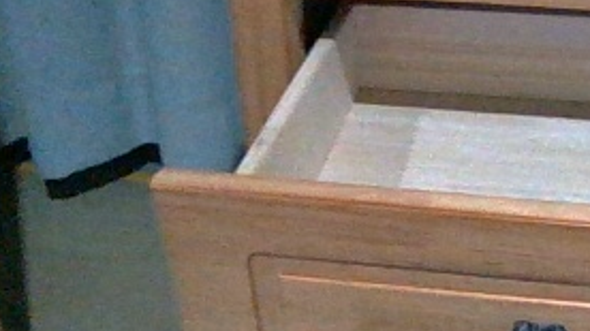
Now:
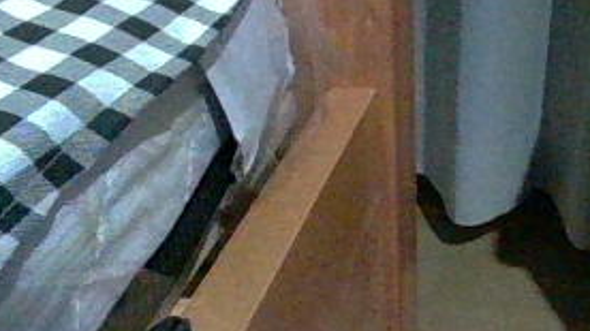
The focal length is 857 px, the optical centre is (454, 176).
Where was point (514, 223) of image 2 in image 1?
hidden
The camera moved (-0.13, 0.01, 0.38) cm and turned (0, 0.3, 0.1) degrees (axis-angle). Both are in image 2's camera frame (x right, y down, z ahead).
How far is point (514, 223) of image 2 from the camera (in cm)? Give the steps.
Match in image 1: hidden, so can't triangulate
Depth ≈ 101.4 cm
